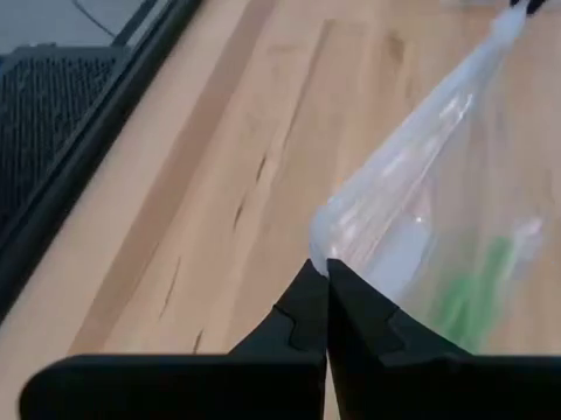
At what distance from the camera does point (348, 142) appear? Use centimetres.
28.6 centimetres.

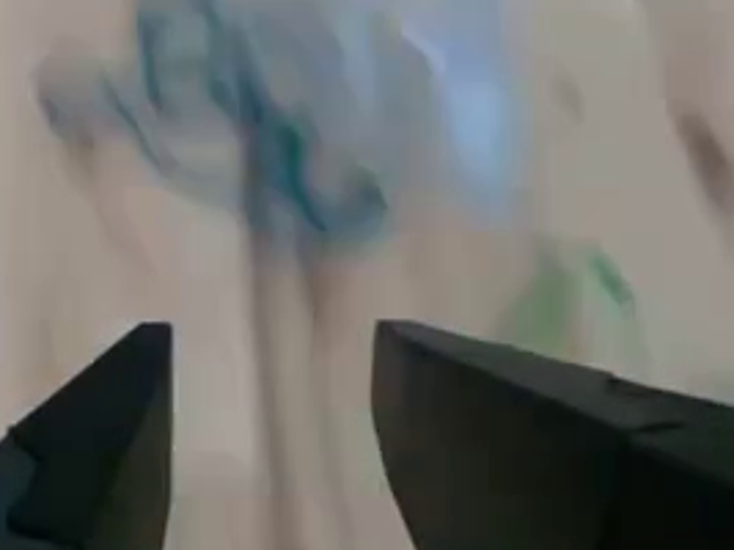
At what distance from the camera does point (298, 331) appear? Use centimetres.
25.2 centimetres.

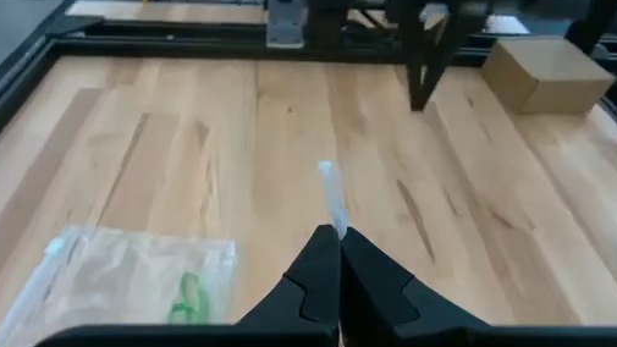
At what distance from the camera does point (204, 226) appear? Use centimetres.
34.7 centimetres.

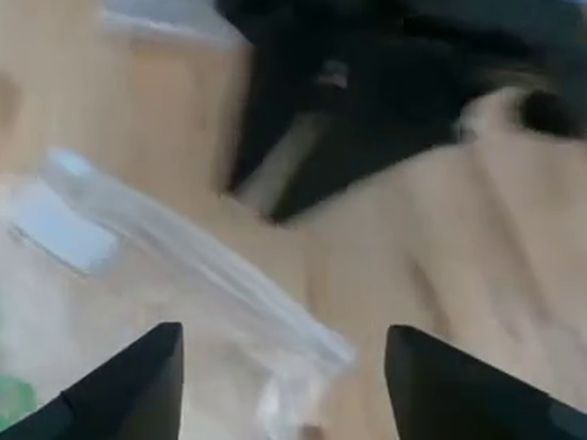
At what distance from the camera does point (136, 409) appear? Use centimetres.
6.8 centimetres.

